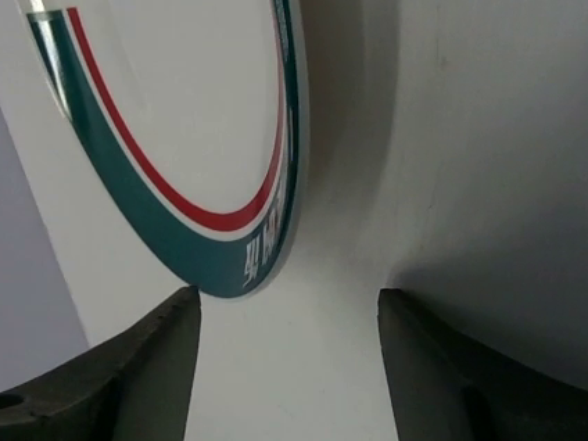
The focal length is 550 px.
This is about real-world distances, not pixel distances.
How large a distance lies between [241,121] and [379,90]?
0.202 ft

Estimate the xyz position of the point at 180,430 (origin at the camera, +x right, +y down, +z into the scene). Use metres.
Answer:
(-0.024, 0.044, 0.115)

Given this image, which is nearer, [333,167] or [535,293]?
[535,293]

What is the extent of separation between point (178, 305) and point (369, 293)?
0.194 feet

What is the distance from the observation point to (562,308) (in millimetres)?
109

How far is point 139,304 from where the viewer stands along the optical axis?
0.399 meters

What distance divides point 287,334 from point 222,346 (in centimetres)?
7.9

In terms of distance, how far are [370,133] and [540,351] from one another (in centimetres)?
6.3

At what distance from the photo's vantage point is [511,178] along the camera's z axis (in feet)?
0.355

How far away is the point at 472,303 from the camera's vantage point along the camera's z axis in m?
0.128

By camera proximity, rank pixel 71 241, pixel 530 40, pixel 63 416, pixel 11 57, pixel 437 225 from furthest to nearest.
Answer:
pixel 71 241
pixel 11 57
pixel 437 225
pixel 530 40
pixel 63 416

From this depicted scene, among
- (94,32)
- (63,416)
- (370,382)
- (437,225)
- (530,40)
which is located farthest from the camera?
(94,32)

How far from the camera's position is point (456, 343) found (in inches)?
4.04

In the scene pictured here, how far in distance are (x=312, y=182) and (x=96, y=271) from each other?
37.1cm

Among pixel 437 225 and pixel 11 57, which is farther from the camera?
pixel 11 57

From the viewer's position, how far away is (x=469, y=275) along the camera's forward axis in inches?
4.96

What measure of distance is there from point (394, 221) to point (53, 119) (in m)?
0.334

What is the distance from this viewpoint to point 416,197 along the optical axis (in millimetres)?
132

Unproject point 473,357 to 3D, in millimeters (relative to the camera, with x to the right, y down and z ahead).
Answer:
(31, 24, 95)

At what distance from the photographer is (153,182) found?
25.2cm

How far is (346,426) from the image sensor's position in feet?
0.682

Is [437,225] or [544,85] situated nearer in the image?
[544,85]

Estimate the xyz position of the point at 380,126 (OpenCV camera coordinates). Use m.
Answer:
(0.021, -0.023, 0.132)
